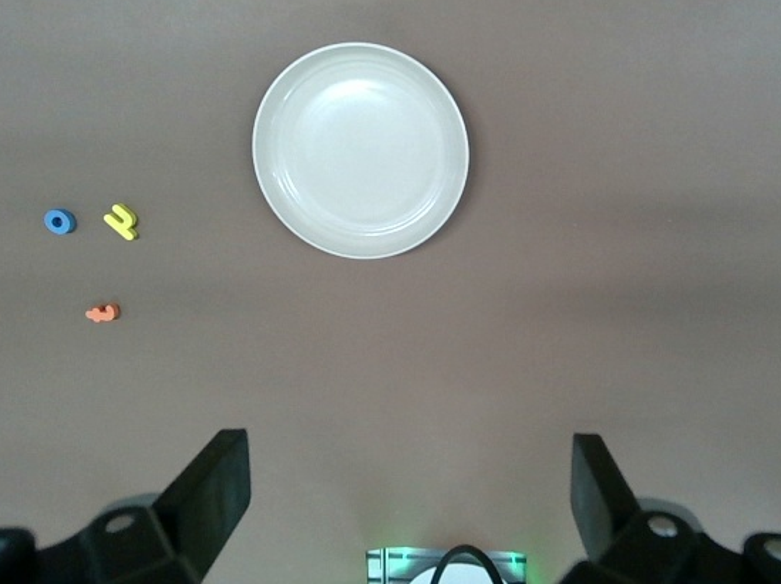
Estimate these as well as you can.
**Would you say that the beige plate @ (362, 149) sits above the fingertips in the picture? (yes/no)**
yes

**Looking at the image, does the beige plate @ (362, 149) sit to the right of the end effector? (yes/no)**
no

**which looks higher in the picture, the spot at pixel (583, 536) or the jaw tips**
the jaw tips

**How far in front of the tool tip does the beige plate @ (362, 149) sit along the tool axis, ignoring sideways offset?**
377 mm

